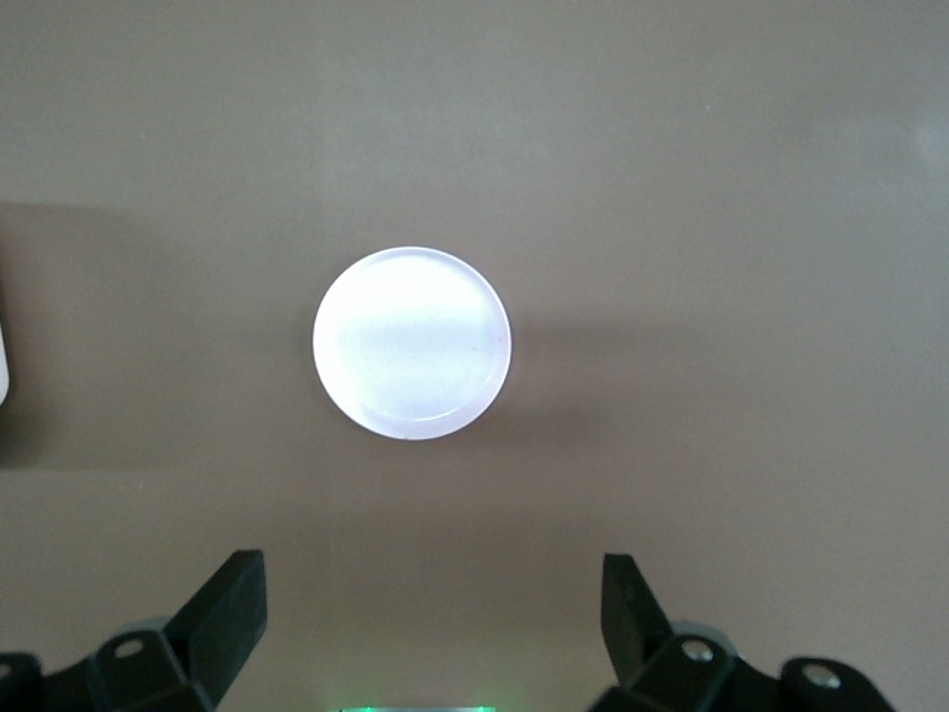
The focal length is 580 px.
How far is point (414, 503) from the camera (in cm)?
59.6
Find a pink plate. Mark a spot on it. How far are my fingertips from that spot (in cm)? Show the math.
Where the fingertips would meet: at (440, 567), depth: about 16.4 cm
Pink plate: at (412, 341), depth: about 55.5 cm
Forward = object depth - fingertip depth = 55.5 - 16.4 = 39.1 cm
Right of the fingertips: about -5.2 cm
Down from the fingertips: about -7.6 cm
Straight-line distance = sqrt(forward^2 + right^2 + down^2) = sqrt(39.1^2 + (-5.2)^2 + (-7.6)^2) = 40.2 cm
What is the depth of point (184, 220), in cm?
52.6
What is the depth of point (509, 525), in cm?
60.3
